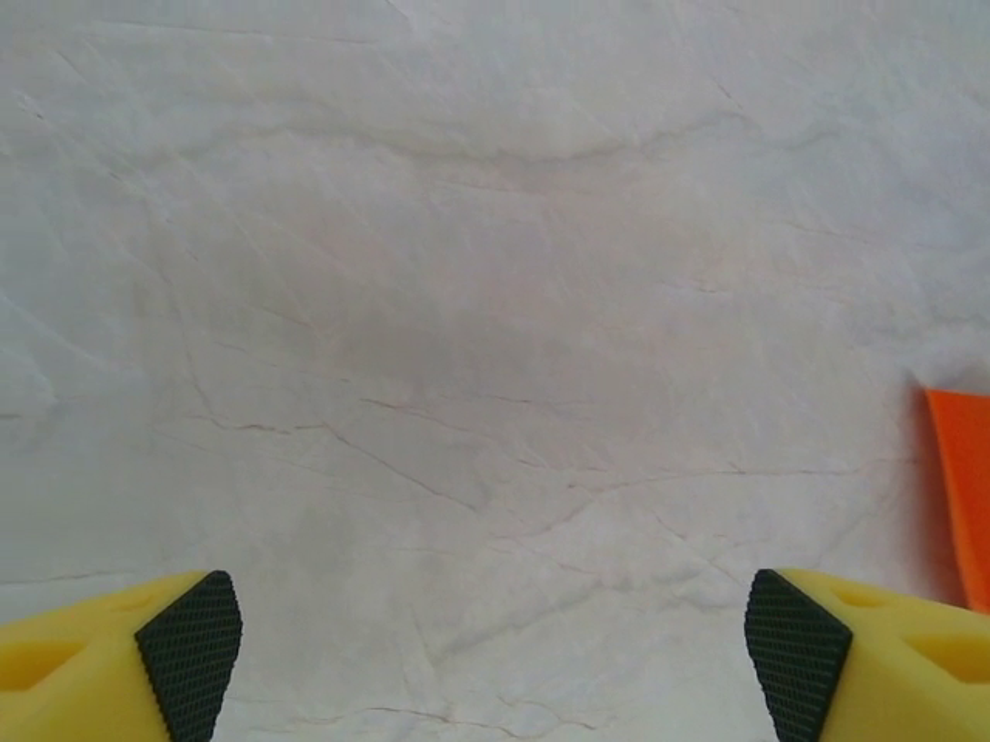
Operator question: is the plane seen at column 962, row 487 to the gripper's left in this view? No
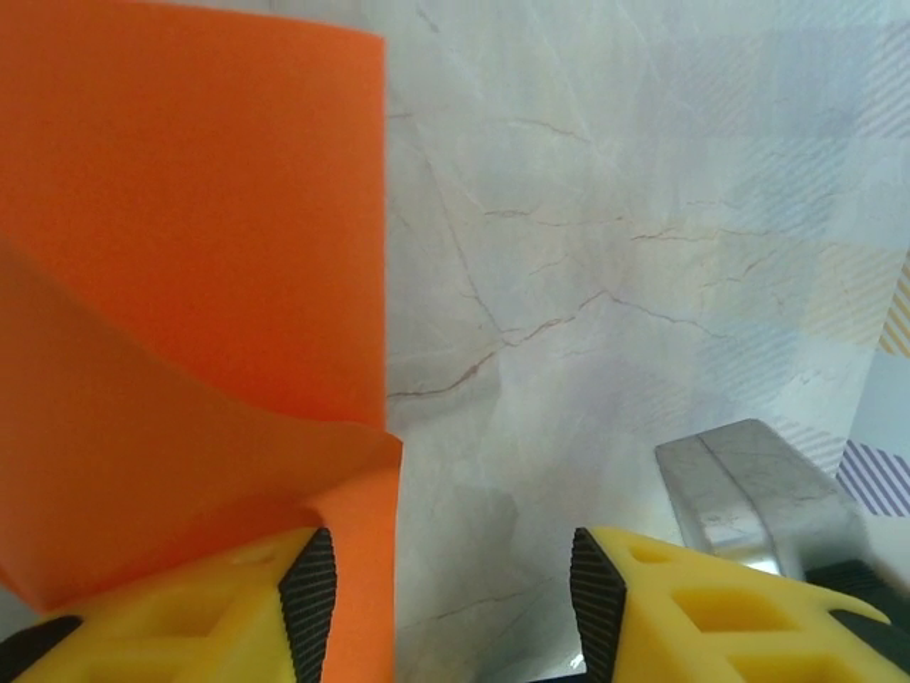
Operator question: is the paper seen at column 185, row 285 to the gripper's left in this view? Yes
